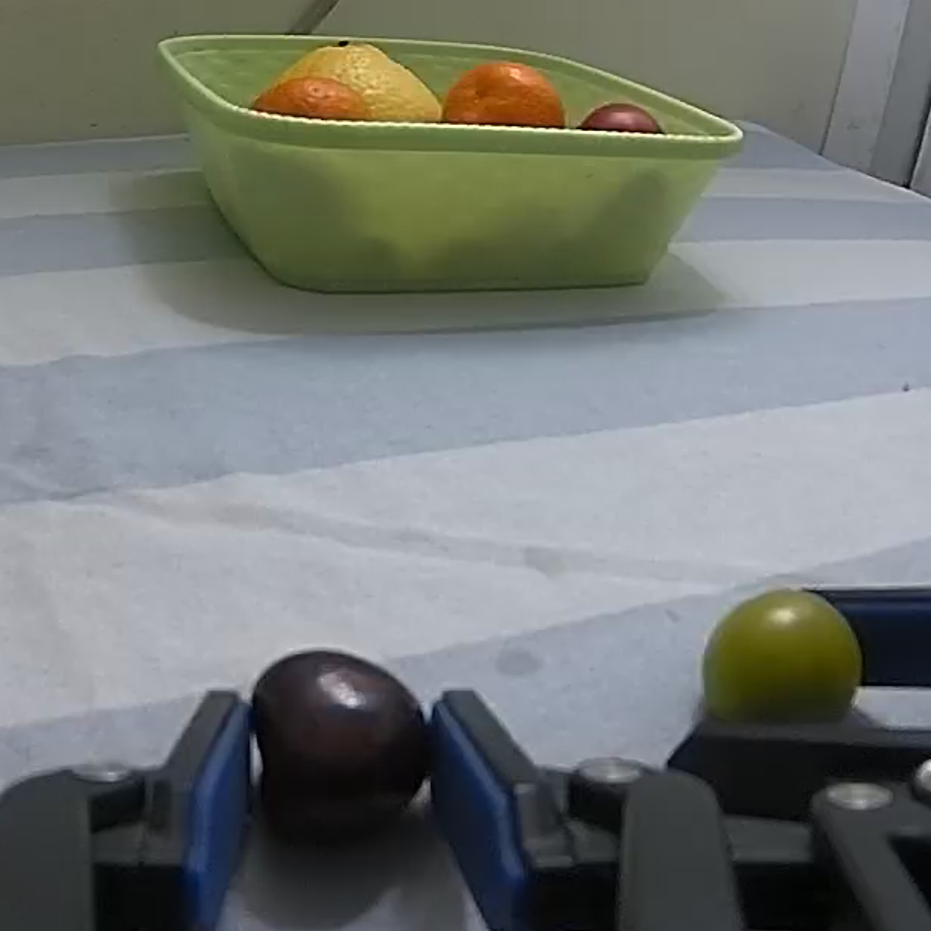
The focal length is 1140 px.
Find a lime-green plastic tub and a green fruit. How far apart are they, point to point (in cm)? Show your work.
Lime-green plastic tub: pixel (347, 206), depth ≈ 30.5 cm
Green fruit: pixel (779, 659), depth ≈ 17.2 cm
Gap in the image plane ≈ 12.4 cm
Depth gap = 30.5 − 17.2 = 13.3 cm
Straight-line distance = √(gap in the image plane² + depth gap²) = √(12.4² + 13.3²) = 18.2 cm
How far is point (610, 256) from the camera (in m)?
0.34
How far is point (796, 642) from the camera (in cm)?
17.2
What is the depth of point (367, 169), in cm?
29.6
